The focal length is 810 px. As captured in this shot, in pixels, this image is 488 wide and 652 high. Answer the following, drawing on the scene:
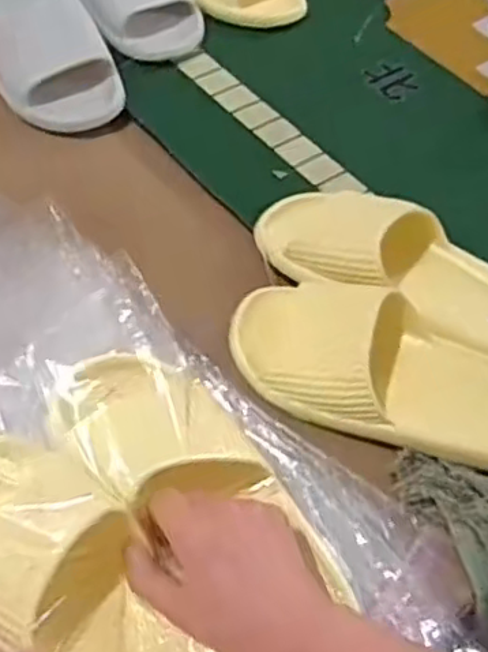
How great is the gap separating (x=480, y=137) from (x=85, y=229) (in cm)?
39.7

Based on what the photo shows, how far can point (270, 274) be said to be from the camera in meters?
0.668

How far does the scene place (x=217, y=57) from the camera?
87.0 centimetres

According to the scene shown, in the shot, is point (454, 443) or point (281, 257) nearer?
point (454, 443)

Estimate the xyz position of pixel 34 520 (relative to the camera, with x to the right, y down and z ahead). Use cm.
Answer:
(-11.9, 11.0, 45.2)

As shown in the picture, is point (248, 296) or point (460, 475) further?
point (248, 296)

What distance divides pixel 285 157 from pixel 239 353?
0.743 ft

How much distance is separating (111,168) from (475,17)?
48.5 cm

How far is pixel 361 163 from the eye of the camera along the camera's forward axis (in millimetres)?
779

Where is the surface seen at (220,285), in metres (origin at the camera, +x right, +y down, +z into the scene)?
(-0.020, -0.034, 0.678)

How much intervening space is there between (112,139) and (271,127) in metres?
0.154

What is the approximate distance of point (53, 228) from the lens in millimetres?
570

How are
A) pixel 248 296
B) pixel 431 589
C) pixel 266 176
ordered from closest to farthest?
pixel 431 589 → pixel 248 296 → pixel 266 176

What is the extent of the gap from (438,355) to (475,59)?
1.491ft

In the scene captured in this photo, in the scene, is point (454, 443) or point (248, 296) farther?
point (248, 296)

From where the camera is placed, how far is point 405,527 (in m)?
0.542

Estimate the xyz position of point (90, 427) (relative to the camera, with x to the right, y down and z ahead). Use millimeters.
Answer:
(-92, 61, 482)

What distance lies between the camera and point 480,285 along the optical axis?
664 millimetres

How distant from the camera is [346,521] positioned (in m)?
0.535

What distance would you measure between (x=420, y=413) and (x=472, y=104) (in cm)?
40.4

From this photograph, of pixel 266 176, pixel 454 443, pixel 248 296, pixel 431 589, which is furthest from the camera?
pixel 266 176

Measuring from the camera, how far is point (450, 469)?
0.576 metres

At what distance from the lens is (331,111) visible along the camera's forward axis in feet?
2.707
